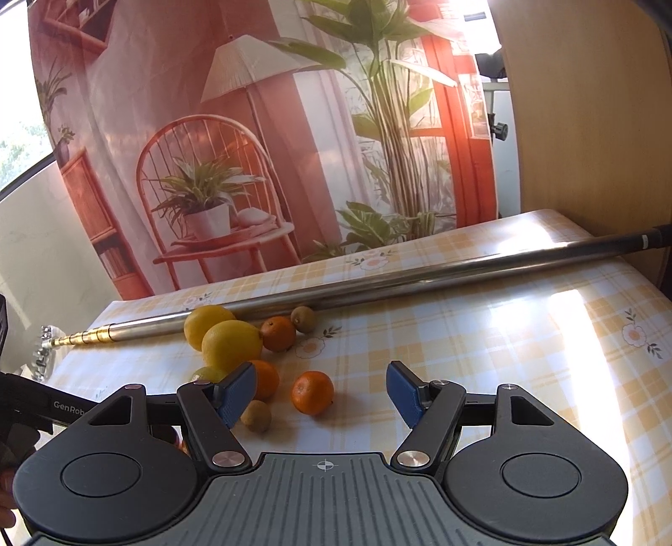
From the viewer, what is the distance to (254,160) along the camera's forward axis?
0.675 meters

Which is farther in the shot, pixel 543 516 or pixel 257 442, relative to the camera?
pixel 257 442

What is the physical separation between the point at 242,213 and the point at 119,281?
57.2cm

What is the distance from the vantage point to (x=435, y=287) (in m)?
0.318

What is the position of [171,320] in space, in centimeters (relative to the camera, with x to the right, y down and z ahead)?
(-20.7, 3.6, 40.0)

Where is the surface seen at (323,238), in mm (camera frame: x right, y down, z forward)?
(5, -138, 780)

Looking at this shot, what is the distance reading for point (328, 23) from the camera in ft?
1.530

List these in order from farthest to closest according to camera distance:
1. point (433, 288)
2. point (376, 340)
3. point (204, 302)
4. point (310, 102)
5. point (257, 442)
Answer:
point (310, 102) → point (204, 302) → point (433, 288) → point (376, 340) → point (257, 442)

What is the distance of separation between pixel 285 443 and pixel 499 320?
219mm

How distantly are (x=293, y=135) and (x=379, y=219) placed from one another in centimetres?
27.5

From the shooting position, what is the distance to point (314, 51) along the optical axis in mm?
509

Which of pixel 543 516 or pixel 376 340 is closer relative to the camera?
pixel 543 516

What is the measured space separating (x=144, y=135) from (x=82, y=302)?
87.1 cm

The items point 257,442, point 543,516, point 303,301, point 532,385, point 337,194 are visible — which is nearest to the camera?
point 543,516

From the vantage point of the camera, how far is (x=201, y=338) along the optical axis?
32.3cm

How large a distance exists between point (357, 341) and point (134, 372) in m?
0.297

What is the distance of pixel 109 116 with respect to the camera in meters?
0.618

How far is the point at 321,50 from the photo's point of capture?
0.506 m

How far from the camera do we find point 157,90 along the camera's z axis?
577mm

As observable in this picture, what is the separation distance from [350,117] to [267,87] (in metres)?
0.192

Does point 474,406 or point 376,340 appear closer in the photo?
point 474,406

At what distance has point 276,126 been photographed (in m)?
0.621

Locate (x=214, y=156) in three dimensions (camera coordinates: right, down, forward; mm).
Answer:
(-257, -331, 677)
